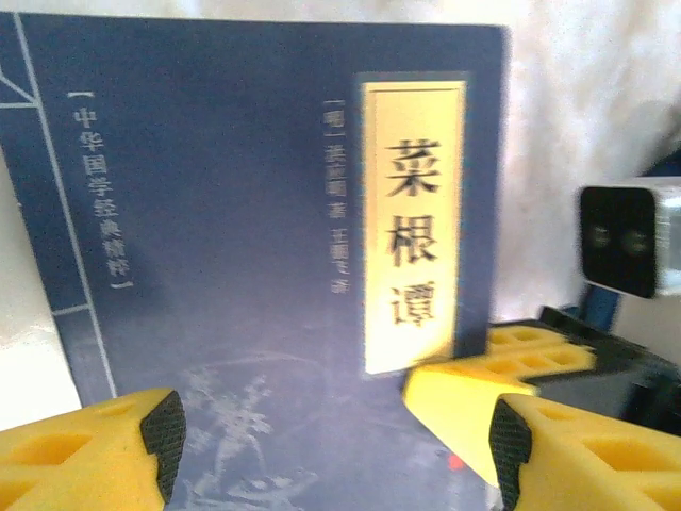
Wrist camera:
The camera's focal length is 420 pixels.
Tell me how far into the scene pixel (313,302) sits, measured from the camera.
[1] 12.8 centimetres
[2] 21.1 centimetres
1
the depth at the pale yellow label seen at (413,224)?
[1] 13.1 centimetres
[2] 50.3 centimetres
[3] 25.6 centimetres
1
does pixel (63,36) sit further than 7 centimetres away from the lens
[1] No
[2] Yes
2
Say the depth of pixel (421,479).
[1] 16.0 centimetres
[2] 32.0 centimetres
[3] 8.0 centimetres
1
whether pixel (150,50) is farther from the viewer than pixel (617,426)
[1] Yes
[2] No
1
